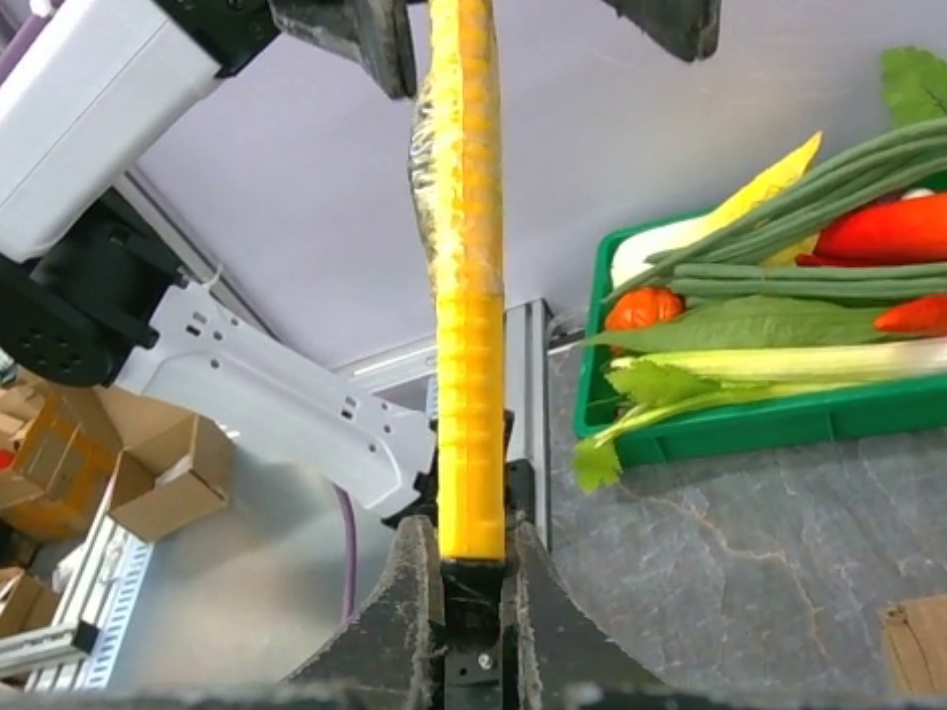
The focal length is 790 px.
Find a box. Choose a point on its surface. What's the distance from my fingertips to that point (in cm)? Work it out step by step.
Where the fingertips would meet: pixel (475, 536), depth ≈ 14.9 cm
Box: pixel (171, 483), depth ≈ 84.0 cm
Forward = object depth − fingertip depth = 84.0 − 14.9 = 69.1 cm
Right of the fingertips ≈ -33.5 cm
Down from the fingertips ≈ 2.9 cm
Total distance = √(forward² + right² + down²) = √(69.1² + (-33.5)² + 2.9²) = 76.8 cm
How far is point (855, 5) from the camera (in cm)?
59.4
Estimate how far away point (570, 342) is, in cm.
78.9
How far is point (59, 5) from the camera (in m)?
0.302
